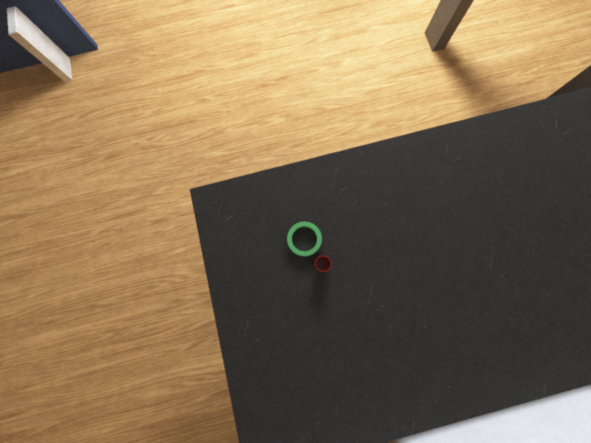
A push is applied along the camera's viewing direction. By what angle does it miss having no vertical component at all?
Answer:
79 deg
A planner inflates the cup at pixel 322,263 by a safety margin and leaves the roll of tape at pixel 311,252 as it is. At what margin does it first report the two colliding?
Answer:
1.9 centimeters
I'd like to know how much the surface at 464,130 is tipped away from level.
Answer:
0 deg
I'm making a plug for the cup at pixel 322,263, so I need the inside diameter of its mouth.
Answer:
4.0 centimeters
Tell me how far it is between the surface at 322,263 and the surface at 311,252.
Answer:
5.0 centimeters
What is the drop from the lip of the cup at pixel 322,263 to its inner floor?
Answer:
5.6 centimeters
